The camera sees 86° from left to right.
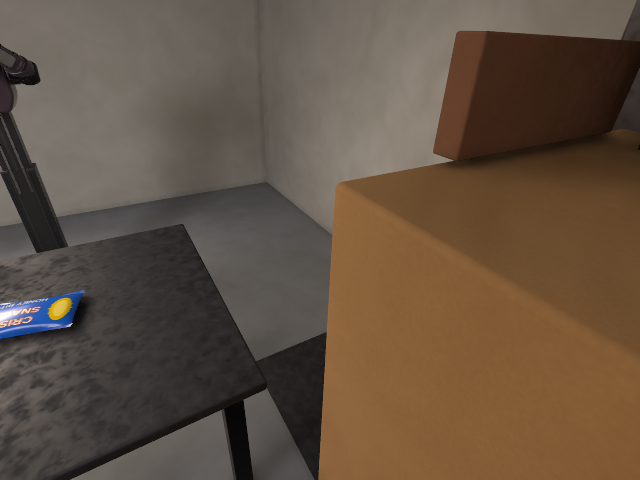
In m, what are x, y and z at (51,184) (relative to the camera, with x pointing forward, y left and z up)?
(3.347, 2.604, 0.538)

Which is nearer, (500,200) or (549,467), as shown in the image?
(549,467)

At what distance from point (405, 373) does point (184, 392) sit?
2.527 ft

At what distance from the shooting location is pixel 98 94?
322.1 cm

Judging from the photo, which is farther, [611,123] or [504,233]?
[611,123]

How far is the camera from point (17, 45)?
2.81 m

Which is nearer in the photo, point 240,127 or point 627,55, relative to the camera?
point 627,55

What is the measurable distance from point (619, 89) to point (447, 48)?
121.6 centimetres

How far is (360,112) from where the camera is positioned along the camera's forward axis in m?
2.55

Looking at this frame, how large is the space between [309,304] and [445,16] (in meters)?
1.90

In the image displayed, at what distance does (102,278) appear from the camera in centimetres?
145.5

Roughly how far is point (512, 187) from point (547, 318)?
30.8cm

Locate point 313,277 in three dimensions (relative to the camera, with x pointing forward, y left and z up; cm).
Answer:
(274.8, 5.2, -29.9)

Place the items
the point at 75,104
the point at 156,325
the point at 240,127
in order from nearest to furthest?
the point at 156,325
the point at 75,104
the point at 240,127

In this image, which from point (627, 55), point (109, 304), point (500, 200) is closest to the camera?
point (500, 200)

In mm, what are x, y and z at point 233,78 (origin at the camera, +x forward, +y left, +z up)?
(3759, 942, 1759)

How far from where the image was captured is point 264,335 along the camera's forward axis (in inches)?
86.50

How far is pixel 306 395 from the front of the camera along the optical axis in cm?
182.8

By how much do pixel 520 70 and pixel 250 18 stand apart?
3.76 metres

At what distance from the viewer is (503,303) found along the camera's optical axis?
32.7cm

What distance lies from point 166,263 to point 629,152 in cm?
162.0

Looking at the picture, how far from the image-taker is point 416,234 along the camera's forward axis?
0.41 meters

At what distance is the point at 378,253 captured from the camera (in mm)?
481
